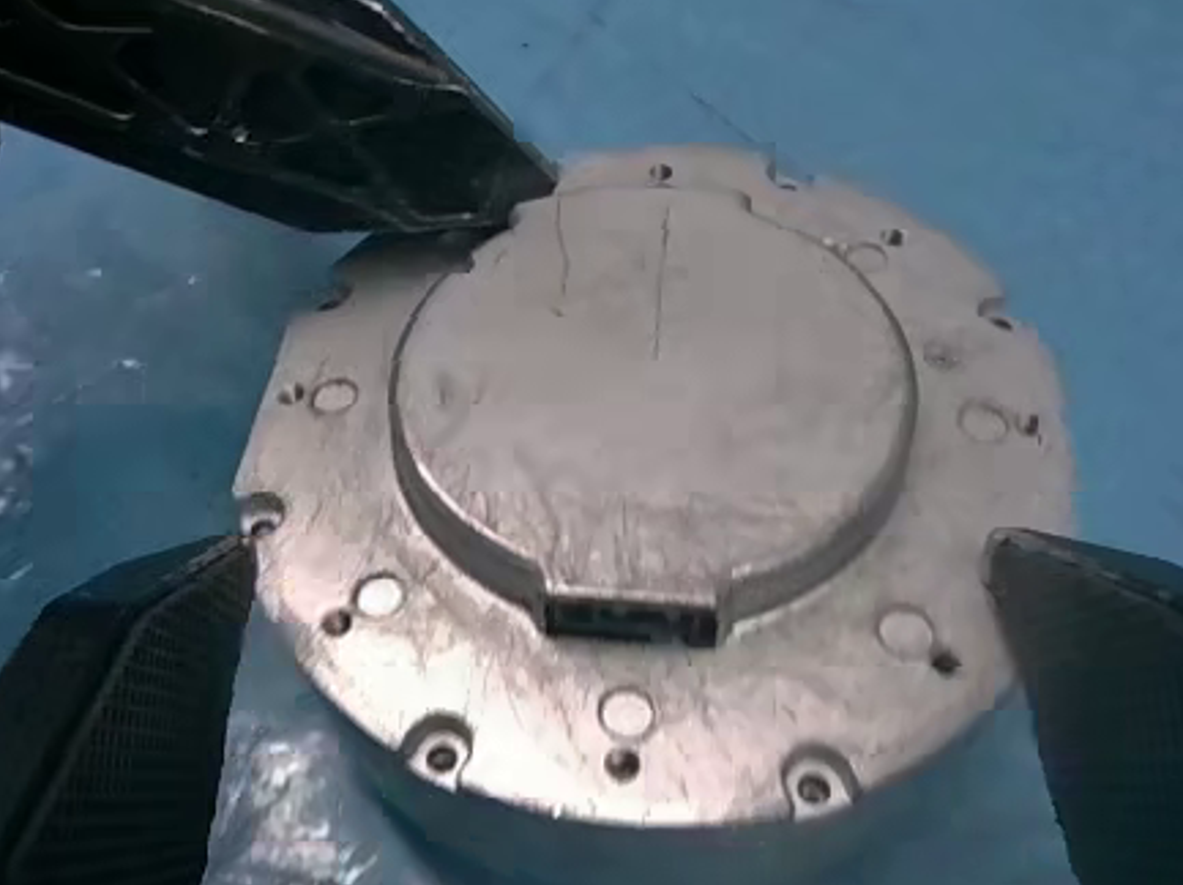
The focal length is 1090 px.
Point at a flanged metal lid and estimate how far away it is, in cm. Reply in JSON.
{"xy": [627, 487], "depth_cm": 10.9}
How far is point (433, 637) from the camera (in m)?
0.107
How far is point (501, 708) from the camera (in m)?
0.100
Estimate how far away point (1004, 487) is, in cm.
10.7
